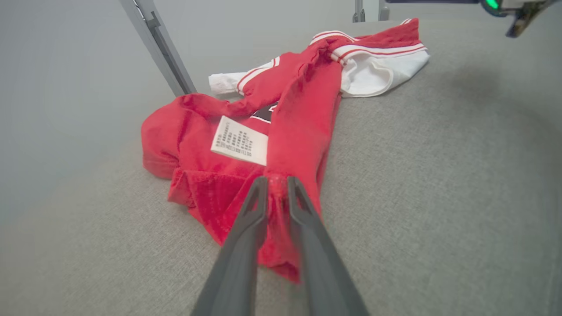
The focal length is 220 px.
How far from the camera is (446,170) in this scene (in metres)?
0.163

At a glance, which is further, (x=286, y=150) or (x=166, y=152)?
(x=166, y=152)

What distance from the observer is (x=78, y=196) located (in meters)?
0.244

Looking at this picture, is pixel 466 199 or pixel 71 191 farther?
pixel 71 191

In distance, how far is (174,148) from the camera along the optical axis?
0.195 metres

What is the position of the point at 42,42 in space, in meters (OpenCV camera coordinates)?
(-0.477, -0.221, 0.402)

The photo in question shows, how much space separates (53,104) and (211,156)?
1.666 feet

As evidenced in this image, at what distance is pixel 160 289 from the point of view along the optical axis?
13.6 centimetres

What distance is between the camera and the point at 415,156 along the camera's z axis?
0.176m

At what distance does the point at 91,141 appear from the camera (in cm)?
51.4

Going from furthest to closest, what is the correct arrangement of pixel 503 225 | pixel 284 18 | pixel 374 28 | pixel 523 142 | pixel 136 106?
pixel 284 18 > pixel 136 106 > pixel 374 28 > pixel 523 142 > pixel 503 225

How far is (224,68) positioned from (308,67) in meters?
0.555

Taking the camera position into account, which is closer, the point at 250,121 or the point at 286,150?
the point at 286,150

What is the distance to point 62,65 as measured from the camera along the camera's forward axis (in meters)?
0.436

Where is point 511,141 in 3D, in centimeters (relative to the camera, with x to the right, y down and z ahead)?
(19.3, -1.0, 17.2)

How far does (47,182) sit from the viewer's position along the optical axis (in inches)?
18.58

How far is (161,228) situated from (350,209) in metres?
0.145

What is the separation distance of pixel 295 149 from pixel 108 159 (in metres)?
0.304

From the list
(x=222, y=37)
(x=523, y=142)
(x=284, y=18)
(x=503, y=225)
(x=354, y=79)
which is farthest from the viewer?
(x=284, y=18)

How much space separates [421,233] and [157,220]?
194 mm

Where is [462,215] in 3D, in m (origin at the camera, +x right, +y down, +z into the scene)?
(0.118, 0.041, 0.138)

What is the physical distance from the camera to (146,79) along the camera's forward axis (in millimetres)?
562

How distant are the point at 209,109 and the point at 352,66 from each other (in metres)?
0.178
